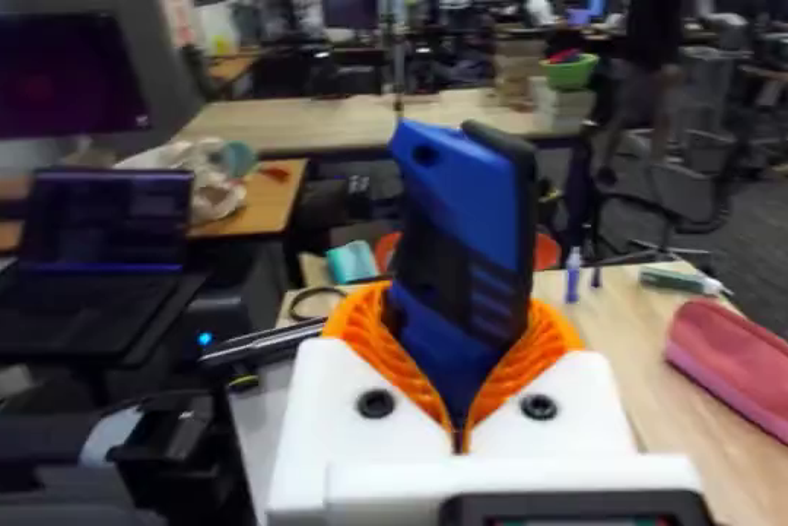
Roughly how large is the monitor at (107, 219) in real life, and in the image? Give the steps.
Physical size: about 29.7 cm
Edges: (27, 218), (187, 221)
Size in the image = sqrt((187 - 27)^2 + (221 - 218)^2) = 160 px
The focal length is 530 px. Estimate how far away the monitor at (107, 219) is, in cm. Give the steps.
Distance from the camera = focal length * physical size / size in the image = 530 * 29.7 / 160 = 98.4 cm
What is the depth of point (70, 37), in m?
1.449
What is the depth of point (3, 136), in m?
1.618
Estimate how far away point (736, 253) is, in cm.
253.0
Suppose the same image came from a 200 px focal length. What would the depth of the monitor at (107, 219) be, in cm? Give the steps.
Distance from the camera = focal length * physical size / size in the image = 200 * 29.7 / 160 = 37.1 cm
